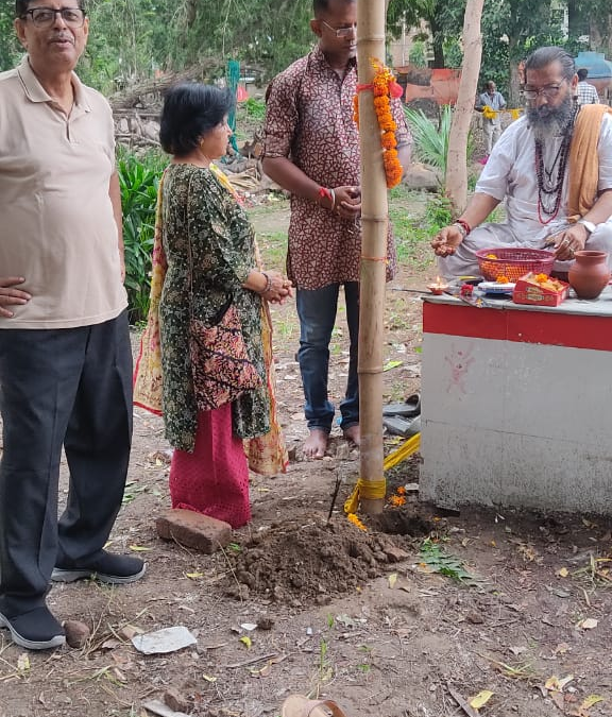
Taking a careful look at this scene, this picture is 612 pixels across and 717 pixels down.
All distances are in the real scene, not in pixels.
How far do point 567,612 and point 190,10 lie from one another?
14.6 m

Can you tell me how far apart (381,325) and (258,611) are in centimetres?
126

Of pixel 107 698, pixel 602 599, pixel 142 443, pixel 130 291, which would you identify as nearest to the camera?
pixel 107 698

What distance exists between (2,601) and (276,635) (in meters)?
0.98

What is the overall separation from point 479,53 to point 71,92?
7524 mm

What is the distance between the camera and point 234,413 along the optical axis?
12.1 feet

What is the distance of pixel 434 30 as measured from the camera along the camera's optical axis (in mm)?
23016

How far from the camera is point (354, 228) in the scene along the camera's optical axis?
432 centimetres

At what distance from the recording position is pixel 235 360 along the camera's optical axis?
3.50 metres

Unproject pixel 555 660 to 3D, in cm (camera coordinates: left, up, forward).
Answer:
(-85, -102, 288)

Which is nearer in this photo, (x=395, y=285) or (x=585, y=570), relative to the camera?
(x=585, y=570)

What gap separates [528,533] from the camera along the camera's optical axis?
3670 millimetres

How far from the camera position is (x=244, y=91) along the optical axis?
21.4 meters

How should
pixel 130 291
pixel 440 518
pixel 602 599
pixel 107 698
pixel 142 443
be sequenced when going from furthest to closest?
pixel 130 291 → pixel 142 443 → pixel 440 518 → pixel 602 599 → pixel 107 698

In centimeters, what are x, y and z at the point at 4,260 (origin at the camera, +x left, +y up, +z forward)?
(96, 31, 271)

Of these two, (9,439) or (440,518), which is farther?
(440,518)

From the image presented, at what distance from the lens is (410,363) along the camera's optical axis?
20.5ft

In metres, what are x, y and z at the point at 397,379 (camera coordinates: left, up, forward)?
(-0.64, -0.15, 5.91)

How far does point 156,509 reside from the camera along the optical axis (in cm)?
414

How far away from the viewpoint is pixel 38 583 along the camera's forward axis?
2945mm

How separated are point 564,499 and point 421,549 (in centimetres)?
68

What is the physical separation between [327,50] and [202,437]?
2008 millimetres
